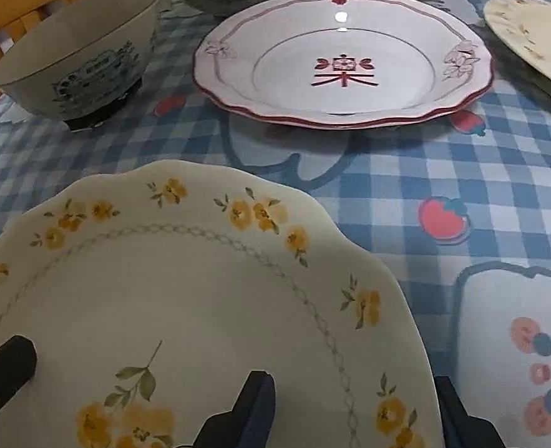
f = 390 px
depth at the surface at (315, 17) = 262mm.
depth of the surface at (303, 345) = 119mm.
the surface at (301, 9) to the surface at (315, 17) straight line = 13mm.
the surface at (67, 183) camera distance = 219mm.
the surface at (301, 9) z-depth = 260mm.
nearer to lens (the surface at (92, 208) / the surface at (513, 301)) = The surface at (513, 301).
